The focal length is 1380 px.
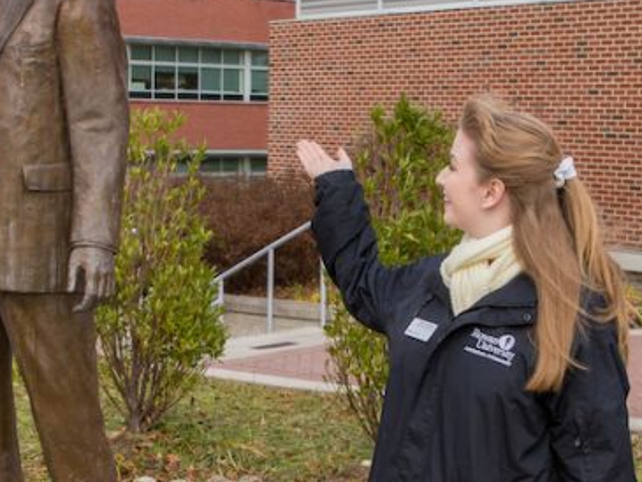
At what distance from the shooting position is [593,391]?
311 cm

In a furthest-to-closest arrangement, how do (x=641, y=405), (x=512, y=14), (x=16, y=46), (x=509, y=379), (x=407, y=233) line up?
(x=512, y=14), (x=641, y=405), (x=407, y=233), (x=16, y=46), (x=509, y=379)

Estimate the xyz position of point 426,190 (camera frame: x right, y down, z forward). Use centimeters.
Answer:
(60, -28, 781)

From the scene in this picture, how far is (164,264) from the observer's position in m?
8.57

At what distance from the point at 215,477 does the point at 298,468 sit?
48 cm

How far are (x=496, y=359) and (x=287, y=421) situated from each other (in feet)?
20.1

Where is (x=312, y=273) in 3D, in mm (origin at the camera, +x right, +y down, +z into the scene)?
(-103, 384, 16366)

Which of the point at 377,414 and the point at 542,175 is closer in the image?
the point at 542,175

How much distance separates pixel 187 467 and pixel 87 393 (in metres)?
3.98

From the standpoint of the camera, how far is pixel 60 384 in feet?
13.8

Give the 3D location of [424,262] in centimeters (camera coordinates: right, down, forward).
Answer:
(26, 6, 351)

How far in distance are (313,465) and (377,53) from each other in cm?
1180

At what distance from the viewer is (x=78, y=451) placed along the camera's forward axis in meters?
4.28

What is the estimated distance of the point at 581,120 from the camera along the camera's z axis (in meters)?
16.3

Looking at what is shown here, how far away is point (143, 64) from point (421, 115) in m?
30.5

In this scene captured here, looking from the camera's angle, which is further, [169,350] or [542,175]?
[169,350]

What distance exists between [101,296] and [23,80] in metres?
0.68

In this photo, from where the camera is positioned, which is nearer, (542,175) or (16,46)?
(542,175)

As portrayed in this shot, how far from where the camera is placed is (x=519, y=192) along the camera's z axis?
10.8ft

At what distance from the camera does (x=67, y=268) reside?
13.6 ft

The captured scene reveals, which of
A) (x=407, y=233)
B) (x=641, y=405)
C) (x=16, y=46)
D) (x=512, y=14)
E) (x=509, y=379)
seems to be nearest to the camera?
(x=509, y=379)

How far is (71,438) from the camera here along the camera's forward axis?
4271mm

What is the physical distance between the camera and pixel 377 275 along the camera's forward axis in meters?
3.58
